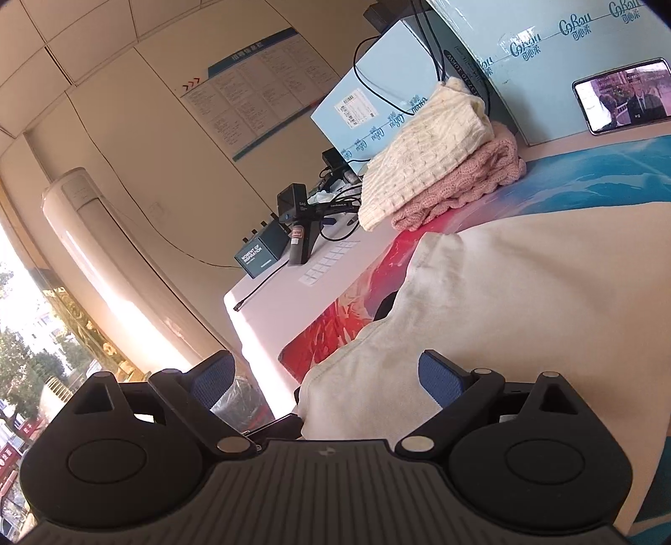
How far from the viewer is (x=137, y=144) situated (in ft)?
5.888

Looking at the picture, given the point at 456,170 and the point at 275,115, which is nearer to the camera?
the point at 456,170

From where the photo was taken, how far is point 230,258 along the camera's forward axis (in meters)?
2.104

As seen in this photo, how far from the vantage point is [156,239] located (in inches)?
74.88

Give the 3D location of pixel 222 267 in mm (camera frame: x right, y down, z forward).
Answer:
(-704, -82, 2087)

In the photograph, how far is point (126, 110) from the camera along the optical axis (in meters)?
1.725

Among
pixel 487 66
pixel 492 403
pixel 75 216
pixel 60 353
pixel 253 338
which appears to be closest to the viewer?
pixel 492 403

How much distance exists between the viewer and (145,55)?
5.583 feet

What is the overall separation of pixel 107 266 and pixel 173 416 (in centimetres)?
166.9

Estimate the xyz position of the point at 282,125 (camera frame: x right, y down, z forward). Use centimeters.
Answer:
(-32.1, -117.2, 217.6)

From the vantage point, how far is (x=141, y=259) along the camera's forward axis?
59.07 inches

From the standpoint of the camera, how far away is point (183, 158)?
1.935 metres

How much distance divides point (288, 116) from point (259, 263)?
1722 mm

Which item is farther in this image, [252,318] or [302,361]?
[252,318]

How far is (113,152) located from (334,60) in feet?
6.447

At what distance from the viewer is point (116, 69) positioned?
163.0 cm

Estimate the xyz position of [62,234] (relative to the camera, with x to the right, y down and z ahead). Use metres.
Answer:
(-1.426, -0.245, 1.245)

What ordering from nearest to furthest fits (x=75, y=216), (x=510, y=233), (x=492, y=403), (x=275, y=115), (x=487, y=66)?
(x=492, y=403)
(x=510, y=233)
(x=487, y=66)
(x=75, y=216)
(x=275, y=115)

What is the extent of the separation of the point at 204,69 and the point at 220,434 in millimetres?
2646

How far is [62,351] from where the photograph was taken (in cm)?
147.1

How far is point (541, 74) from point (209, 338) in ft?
5.929

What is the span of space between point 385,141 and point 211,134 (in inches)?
70.25

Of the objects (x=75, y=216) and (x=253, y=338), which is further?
(x=75, y=216)
